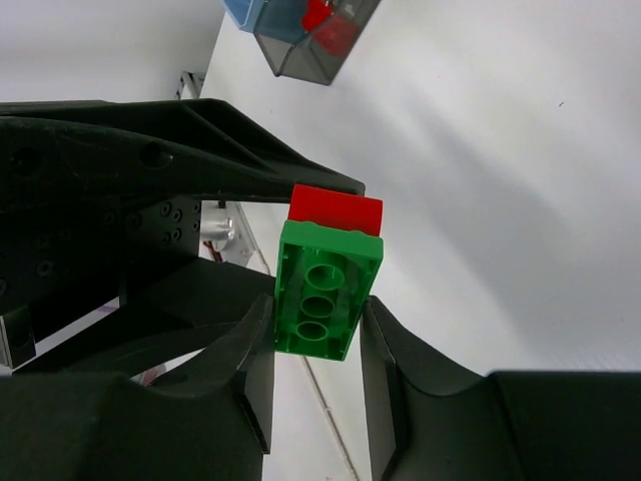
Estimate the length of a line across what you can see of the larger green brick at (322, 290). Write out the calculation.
Real span ≈ 3.0 cm
Edge pixels: (276, 283), (366, 298)
Span in the image = √((366 - 276)² + (298 - 283)²) = 91 px
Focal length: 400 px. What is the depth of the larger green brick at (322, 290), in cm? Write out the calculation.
Depth = focal length × real span / span in the image = 400 × 3.0 / 91 = 13.2 cm
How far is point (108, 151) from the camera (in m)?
0.111
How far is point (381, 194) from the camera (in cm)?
36.1
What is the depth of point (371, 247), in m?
0.118
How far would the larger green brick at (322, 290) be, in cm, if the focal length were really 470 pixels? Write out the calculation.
Depth = focal length × real span / span in the image = 470 × 3.0 / 91 = 15.5 cm
